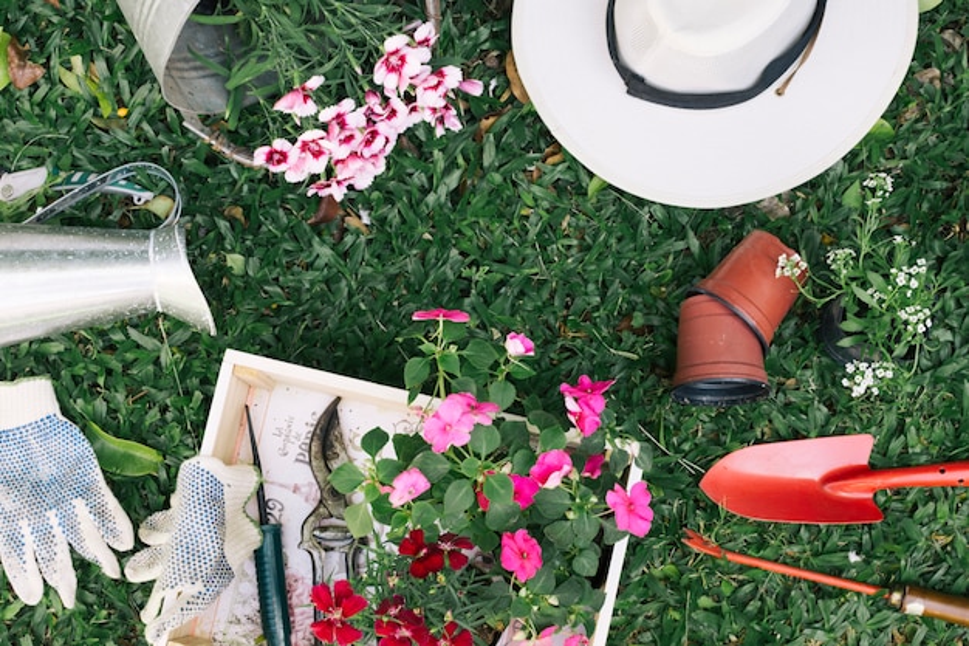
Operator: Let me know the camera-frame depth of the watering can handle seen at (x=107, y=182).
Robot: 1.4 m.
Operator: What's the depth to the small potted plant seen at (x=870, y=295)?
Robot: 1.3 m.
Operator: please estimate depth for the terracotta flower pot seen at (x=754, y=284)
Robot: 1.3 m.
